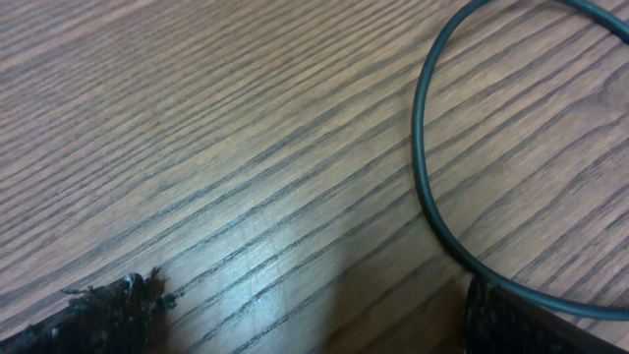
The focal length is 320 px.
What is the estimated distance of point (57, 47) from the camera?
0.13 m

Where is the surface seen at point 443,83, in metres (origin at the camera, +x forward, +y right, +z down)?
(0.126, 0.052, -0.037)

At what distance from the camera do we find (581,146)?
11.6 centimetres

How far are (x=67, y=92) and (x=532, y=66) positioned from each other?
18.8 cm

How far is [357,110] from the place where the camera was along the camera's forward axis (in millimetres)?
122

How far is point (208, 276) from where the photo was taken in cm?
10.3

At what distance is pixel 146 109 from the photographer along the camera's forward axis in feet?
0.41

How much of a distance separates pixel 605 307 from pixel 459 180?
57mm

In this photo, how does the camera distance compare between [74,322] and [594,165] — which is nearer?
[74,322]

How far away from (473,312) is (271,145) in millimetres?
84

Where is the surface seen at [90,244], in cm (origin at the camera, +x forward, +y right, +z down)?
(10.7, -7.5, 2.3)

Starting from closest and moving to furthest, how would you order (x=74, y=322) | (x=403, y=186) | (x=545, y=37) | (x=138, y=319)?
(x=74, y=322)
(x=138, y=319)
(x=403, y=186)
(x=545, y=37)

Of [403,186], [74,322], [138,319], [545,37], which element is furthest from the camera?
[545,37]

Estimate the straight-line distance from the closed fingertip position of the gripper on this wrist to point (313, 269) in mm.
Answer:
10

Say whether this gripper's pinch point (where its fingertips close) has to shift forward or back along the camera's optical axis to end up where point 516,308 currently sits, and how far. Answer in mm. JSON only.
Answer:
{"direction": "back", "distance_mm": 21}

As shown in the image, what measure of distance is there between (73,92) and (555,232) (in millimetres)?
186

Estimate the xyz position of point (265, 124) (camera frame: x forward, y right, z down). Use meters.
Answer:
(0.121, -0.017, -0.019)

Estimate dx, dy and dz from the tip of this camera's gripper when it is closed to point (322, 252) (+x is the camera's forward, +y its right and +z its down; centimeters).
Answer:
(1.0, 0.4, -1.0)

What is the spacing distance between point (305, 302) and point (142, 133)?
0.282ft

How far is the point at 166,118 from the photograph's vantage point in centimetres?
12.2

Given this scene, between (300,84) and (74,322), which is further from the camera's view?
(300,84)

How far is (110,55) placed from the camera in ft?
0.43

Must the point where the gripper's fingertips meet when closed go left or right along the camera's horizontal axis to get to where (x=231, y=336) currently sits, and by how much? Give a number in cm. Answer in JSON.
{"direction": "left", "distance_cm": 2.4}

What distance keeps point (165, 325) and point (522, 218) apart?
12.2 cm

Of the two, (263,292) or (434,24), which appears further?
(434,24)

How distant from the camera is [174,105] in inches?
4.89

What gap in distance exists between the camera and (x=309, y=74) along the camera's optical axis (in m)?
0.13
